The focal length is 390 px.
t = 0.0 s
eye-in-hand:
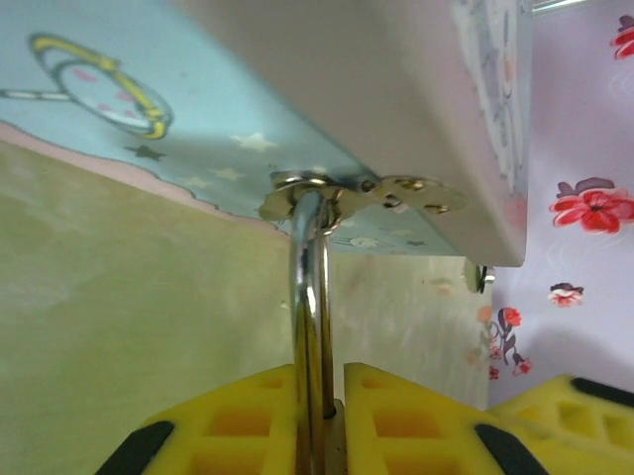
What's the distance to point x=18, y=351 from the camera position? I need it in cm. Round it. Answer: 7 cm
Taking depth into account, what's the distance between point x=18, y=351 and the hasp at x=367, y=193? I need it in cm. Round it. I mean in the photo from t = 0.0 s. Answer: 7 cm
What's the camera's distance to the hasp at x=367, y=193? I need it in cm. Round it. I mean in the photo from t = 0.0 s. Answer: 7 cm
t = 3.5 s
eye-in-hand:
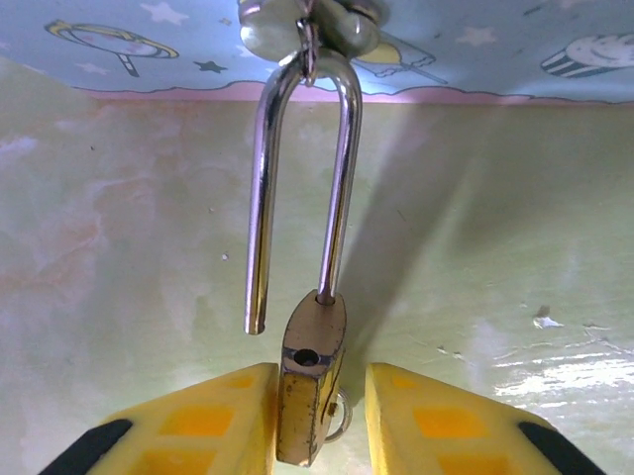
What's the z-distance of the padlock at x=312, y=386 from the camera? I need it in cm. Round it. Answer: 8 cm
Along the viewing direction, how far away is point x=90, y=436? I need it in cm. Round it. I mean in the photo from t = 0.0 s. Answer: 8 cm
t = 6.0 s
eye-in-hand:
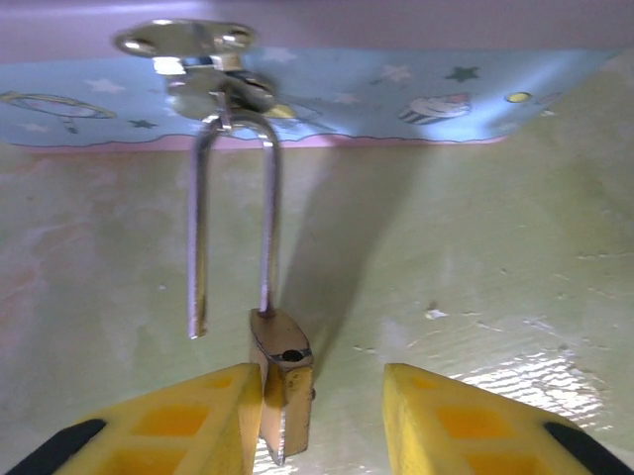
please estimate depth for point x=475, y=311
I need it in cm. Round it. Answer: 12 cm
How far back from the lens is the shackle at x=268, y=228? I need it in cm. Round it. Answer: 12 cm
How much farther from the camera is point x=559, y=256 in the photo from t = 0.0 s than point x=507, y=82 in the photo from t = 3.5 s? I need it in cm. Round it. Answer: 51 cm
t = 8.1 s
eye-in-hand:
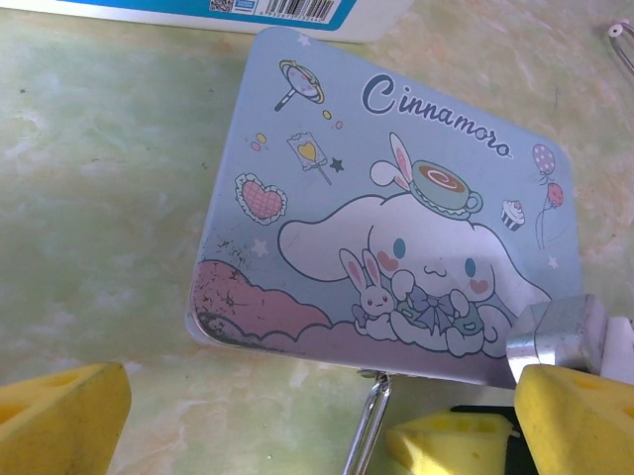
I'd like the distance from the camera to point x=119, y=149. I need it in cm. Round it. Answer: 20 cm
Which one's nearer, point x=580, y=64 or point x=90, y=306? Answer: point x=90, y=306
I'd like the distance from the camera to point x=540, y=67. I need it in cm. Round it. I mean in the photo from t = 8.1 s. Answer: 36 cm
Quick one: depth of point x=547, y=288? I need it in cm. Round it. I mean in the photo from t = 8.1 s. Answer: 18 cm
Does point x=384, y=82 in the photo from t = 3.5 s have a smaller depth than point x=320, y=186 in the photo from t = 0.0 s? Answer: no
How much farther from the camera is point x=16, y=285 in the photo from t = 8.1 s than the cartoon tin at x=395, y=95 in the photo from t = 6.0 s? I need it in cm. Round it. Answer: 7 cm
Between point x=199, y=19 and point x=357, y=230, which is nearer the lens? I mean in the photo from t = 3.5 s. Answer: point x=199, y=19
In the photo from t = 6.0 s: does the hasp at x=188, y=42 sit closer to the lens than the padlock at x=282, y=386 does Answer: yes
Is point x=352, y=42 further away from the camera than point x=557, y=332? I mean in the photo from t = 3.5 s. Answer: no
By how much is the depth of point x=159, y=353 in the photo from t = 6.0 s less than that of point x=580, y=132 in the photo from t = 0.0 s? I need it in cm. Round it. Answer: 49 cm
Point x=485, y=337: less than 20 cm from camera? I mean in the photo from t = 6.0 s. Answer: yes
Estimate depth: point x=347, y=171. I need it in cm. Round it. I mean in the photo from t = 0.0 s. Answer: 6 cm
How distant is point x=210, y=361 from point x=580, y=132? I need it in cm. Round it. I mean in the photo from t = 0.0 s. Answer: 70 cm
